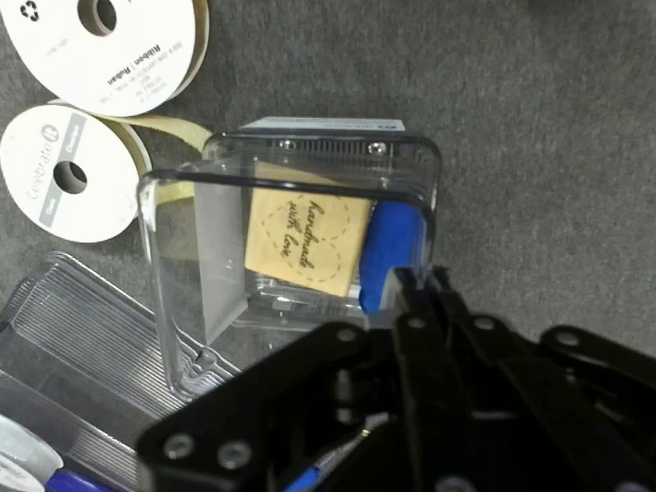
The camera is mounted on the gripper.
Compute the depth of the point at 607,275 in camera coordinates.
0.303 m.
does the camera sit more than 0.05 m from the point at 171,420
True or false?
True.
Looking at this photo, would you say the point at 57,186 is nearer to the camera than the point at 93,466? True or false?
True.
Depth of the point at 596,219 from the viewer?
0.288 m.
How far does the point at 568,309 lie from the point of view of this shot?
0.316 m.
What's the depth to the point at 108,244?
0.331 m.
